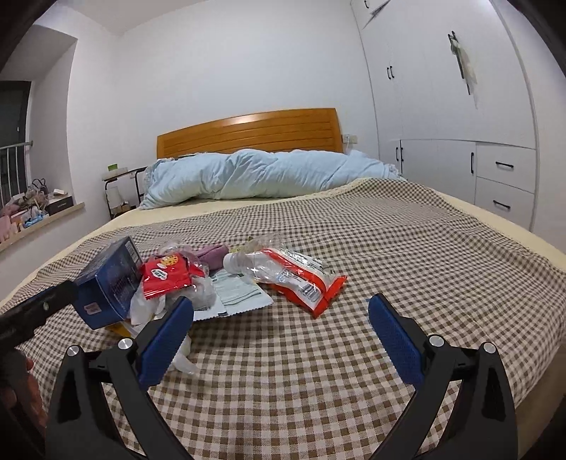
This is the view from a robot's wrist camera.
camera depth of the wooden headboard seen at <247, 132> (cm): 177.5
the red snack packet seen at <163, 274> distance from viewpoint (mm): 206
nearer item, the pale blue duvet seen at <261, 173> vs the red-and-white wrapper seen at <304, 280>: red-and-white wrapper
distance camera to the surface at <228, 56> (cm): 155.4
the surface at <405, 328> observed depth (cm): 7.1
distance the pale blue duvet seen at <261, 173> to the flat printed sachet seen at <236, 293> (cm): 70.9
